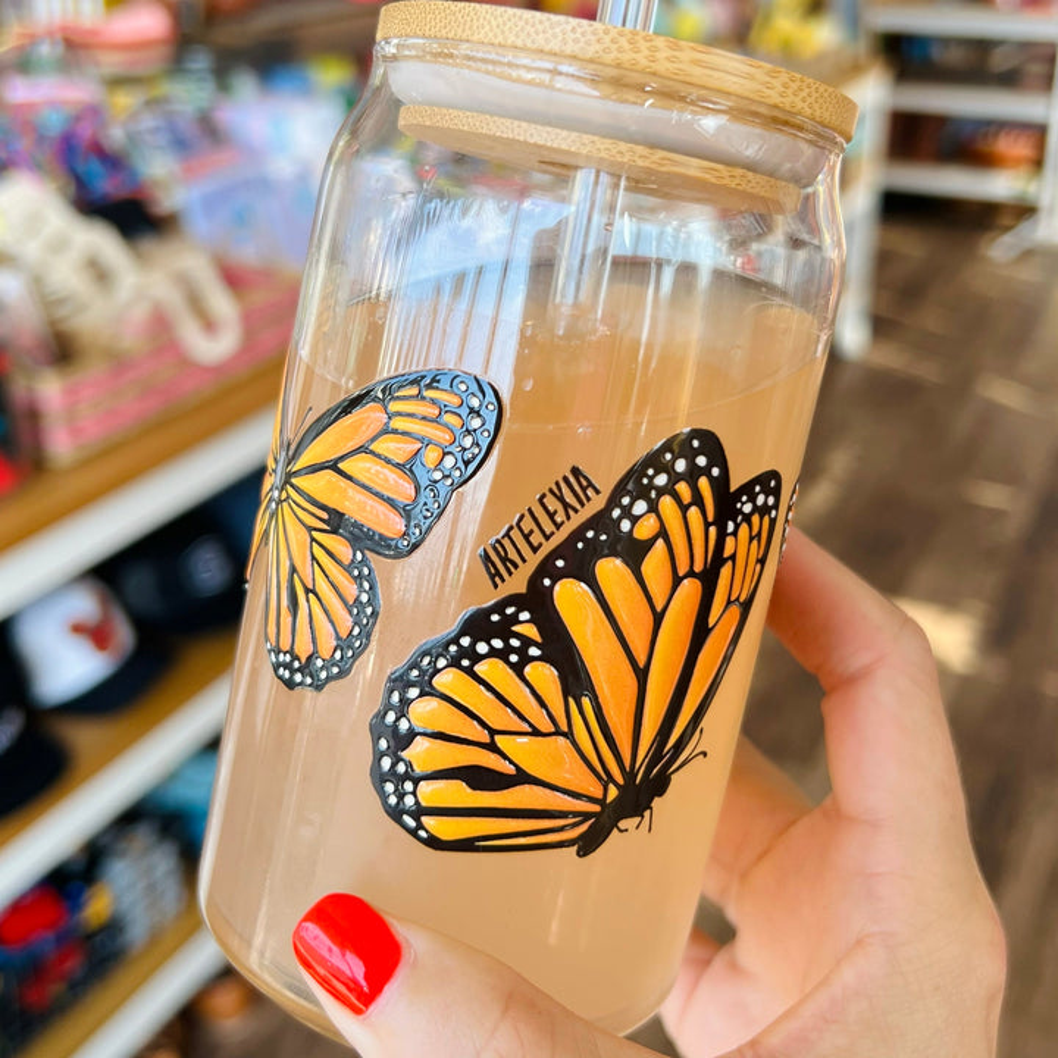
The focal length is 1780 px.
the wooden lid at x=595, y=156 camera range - 249 millimeters
